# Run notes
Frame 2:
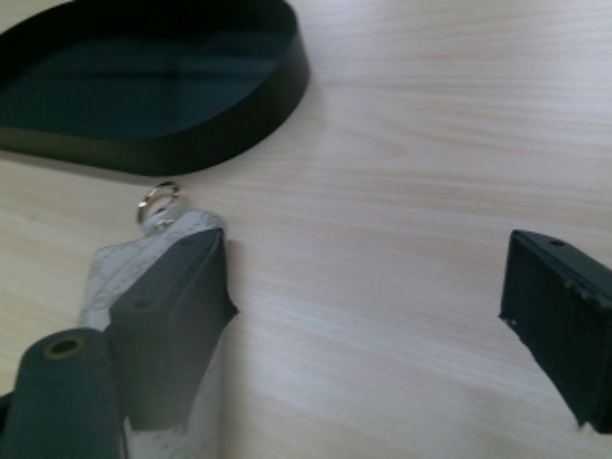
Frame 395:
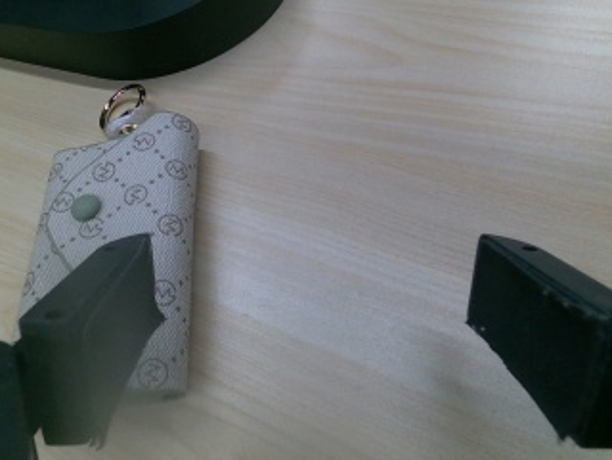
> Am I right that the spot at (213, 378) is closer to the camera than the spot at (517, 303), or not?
no
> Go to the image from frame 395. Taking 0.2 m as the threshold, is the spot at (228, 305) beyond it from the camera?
no
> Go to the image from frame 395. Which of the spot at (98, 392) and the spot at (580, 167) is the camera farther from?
the spot at (580, 167)
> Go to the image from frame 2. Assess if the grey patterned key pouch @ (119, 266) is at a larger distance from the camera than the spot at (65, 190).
no
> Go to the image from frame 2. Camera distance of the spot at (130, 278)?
0.171 m
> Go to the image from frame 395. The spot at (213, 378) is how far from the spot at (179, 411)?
0.015 m
